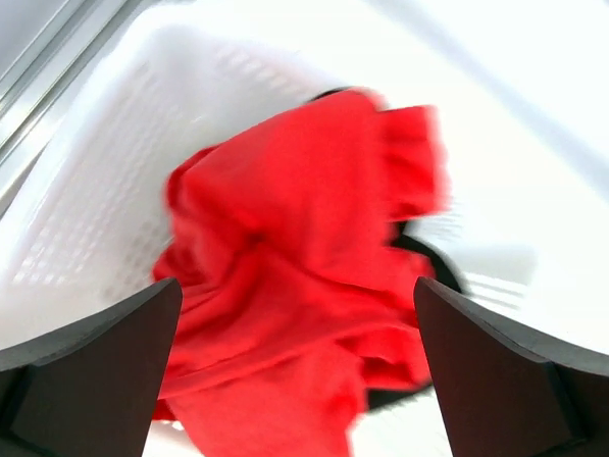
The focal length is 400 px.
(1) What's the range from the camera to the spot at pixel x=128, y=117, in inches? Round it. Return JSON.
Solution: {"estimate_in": 12}
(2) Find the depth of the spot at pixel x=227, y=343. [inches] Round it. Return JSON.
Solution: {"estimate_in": 9}
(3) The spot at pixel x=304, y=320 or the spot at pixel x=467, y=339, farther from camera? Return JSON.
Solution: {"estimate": "spot at pixel x=304, y=320"}
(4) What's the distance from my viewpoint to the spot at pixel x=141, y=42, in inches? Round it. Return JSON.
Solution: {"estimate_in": 11}
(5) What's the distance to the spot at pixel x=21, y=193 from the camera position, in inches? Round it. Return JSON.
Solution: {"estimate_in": 10}
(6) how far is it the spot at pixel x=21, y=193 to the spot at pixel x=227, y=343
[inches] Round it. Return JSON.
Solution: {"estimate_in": 6}
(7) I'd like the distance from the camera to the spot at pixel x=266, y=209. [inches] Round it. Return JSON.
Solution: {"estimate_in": 9}
